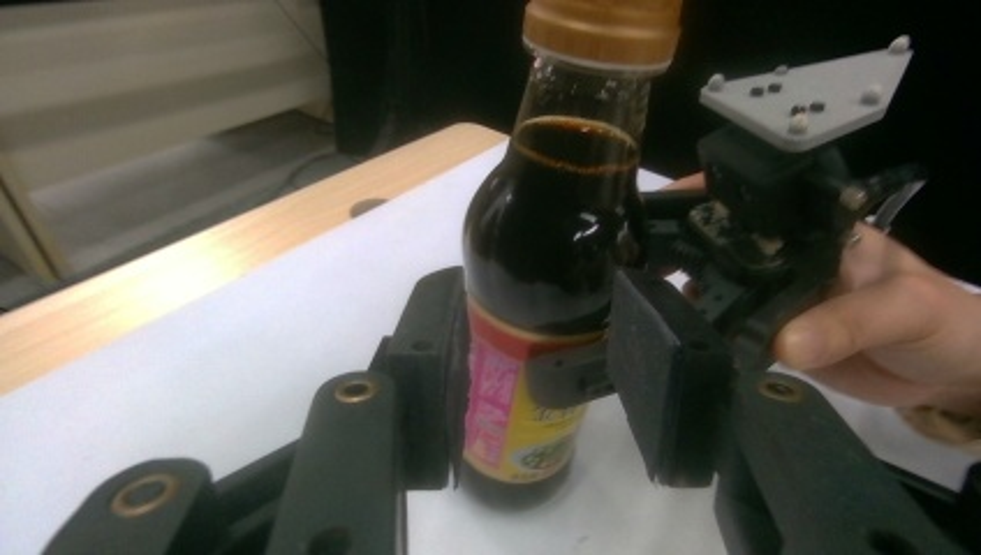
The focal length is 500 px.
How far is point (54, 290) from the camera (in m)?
1.226
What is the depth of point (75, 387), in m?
0.284
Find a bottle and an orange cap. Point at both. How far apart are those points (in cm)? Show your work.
Bottle: at (554, 225), depth ≈ 15.2 cm
Orange cap: at (598, 31), depth ≈ 12.0 cm
Offset across the image ≈ 4.4 cm
Depth offset = 15.2 - 12.0 = 3.2 cm
Total distance = √(offset across the image² + depth offset²) = √(4.4² + 3.2²) = 5.4 cm
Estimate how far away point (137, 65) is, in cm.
121.7
